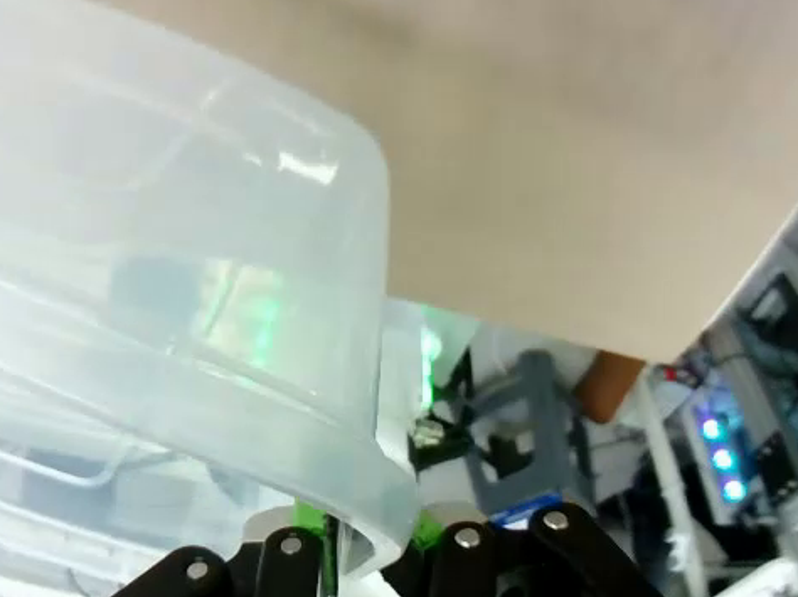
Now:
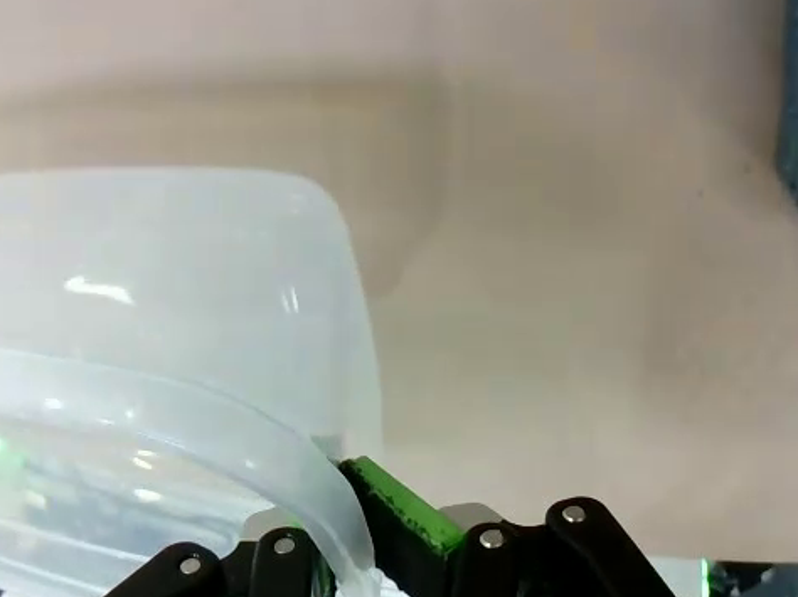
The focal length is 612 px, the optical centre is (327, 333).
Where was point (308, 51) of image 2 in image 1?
out of view
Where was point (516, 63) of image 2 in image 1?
out of view
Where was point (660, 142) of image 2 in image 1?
out of view
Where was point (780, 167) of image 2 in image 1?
out of view
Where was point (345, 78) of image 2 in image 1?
out of view
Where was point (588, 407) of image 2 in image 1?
out of view
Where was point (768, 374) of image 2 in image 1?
out of view
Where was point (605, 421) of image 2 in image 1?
[227, 16]
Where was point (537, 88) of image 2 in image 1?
out of view
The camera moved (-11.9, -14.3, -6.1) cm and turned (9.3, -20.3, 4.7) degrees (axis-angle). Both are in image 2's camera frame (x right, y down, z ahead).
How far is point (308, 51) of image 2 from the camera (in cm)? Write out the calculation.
In image 1: out of view, so can't triangulate
Depth ≈ 23.4 cm
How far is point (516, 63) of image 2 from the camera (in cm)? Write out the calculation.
In image 1: out of view, so can't triangulate
Depth ≈ 21.6 cm
